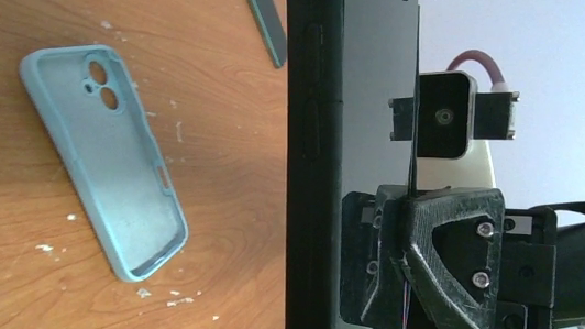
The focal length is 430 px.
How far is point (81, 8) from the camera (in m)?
0.285
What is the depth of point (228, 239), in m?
0.420
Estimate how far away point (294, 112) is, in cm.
8.1
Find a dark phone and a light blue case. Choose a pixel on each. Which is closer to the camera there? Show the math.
Dark phone: at (265, 19), depth ≈ 57.3 cm
Light blue case: at (106, 145), depth ≈ 28.3 cm
Comparison: 28.3 < 57.3
Closer to the camera: light blue case
